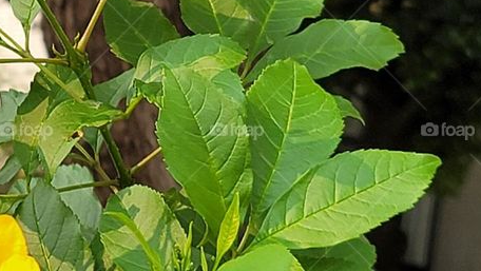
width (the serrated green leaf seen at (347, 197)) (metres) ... 0.033
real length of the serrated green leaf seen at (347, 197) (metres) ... 0.078
